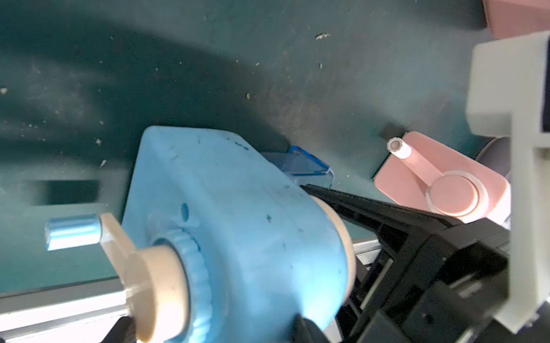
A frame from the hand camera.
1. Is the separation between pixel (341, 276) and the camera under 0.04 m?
Nope
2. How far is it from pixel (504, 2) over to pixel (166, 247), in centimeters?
26.1 cm
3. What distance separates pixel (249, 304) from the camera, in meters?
0.080 m
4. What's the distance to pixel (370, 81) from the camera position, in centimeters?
20.6 cm
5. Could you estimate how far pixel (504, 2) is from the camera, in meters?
0.233 m
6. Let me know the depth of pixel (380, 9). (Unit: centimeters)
17.8 cm
